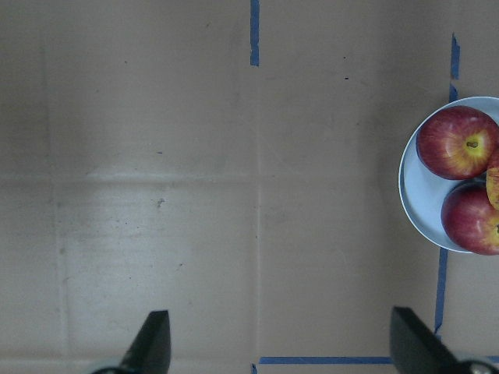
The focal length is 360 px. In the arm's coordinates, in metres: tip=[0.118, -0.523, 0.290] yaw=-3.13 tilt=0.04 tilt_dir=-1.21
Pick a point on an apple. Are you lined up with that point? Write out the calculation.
Apple: at (458, 139)
Spot straight below the gripper: (265, 220)
Offset right in the image ≈ 0.196 m
Offset up in the image ≈ 0.092 m
Image right, in the arm's axes = (cos(yaw), sin(yaw)) = (cos(-3.13), sin(-3.13)) = (-1.000, -0.012)
Image up, in the arm's axes = (-sin(yaw), cos(yaw)) = (0.012, -1.000)
Move = offset right × image right + offset up × image up = 0.196 × (-1.000, -0.012) + 0.092 × (0.012, -1.000) = (-0.195, -0.094) m
Goal = tip + move = (0.118, -0.523) + (-0.195, -0.094) = (-0.077, -0.617) m
Distance to move = √((-0.195)² + (-0.094)²) = 0.216 m
Lined up (within 0.02 m)? 0.216 ≥ 0.02, so no
